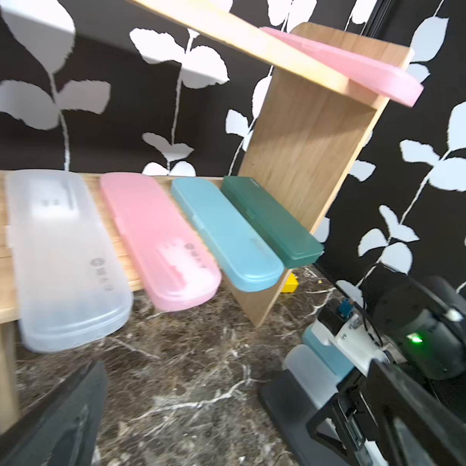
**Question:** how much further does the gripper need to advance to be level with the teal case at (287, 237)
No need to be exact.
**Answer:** approximately 261 millimeters

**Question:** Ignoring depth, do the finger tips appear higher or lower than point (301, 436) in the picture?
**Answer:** higher

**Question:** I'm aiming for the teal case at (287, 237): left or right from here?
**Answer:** right

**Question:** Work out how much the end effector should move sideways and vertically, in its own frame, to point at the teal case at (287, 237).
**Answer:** right by 66 millimeters, then down by 91 millimeters

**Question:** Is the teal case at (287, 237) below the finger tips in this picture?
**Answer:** no

